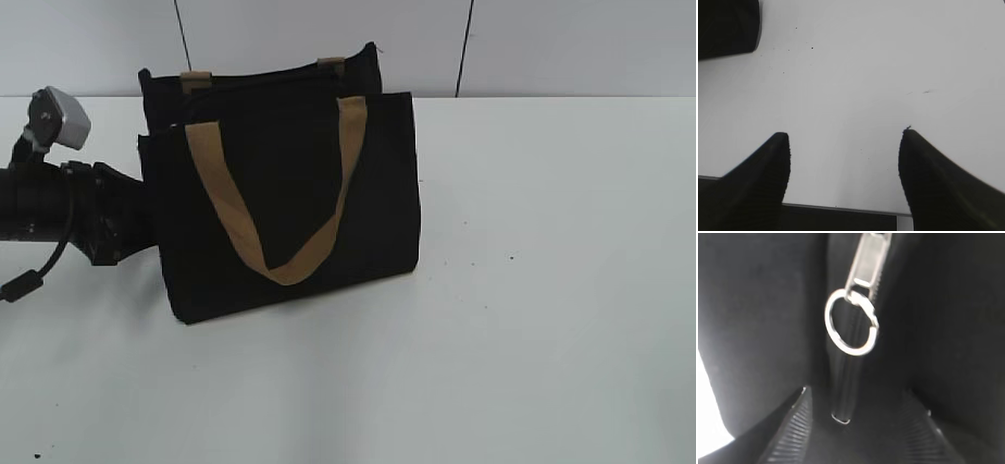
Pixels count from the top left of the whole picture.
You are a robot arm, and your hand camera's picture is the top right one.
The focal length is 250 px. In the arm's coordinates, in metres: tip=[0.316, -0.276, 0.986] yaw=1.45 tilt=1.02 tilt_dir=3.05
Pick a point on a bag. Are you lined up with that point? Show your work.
Bag: pixel (719, 20)
Where the gripper would land if it went straight down: (852, 221)
Gap right in the picture ≈ -0.200 m
Gap up in the picture ≈ 0.285 m
Picture right, in the arm's axes = (cos(yaw), sin(yaw)) = (cos(1.45), sin(1.45)) = (0.121, 0.993)
Picture up, in the arm's axes = (-sin(yaw), cos(yaw)) = (-0.993, 0.121)
Move = gap right × picture right + gap up × picture up = -0.200 × (0.121, 0.993) + 0.285 × (-0.993, 0.121) = (-0.307, -0.164) m
Target = tip + move = (0.316, -0.276) + (-0.307, -0.164) = (0.009, -0.440) m
Length of the move = √((-0.307)² + (-0.164)²) = 0.348 m
Lined up (within 0.02 m)? 0.348 ≥ 0.02, so no
